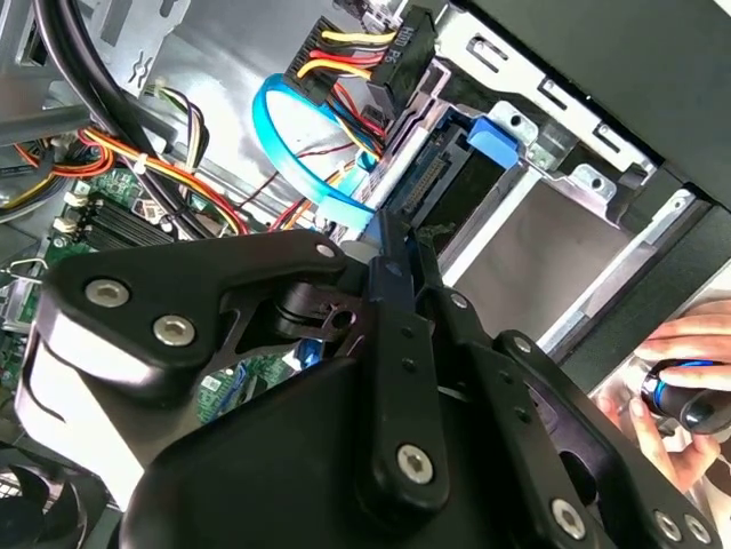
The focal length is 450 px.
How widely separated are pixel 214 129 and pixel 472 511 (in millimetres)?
287

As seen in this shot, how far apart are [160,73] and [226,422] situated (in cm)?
28.1

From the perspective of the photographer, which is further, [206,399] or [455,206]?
[206,399]

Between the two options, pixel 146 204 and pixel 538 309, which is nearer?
pixel 538 309

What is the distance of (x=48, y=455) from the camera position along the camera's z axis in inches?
13.12

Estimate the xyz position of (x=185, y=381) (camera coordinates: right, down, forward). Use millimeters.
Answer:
(-27, 17, 68)

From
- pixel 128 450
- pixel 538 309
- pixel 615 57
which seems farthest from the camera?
pixel 538 309

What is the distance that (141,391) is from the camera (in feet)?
0.22

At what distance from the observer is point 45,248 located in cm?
31.3

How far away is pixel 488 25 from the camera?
0.402 feet

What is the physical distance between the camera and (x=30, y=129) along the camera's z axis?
21.4 centimetres

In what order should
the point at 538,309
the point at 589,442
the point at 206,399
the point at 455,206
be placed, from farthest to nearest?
the point at 206,399
the point at 538,309
the point at 455,206
the point at 589,442

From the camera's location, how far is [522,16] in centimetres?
11.8

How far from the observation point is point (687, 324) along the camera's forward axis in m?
0.33

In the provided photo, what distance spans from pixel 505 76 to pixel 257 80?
0.657 feet

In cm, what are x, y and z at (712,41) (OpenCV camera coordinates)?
(9.4, -6.2, 12.1)

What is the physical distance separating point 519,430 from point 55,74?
0.26 metres

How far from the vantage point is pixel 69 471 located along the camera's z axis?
33.8cm

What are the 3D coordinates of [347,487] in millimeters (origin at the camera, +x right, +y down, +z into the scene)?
(-2, 31, 64)

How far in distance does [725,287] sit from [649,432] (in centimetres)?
13.0

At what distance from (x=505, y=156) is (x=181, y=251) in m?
0.10

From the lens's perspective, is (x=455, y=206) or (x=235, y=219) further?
(x=235, y=219)

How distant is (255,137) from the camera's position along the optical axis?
29.9cm
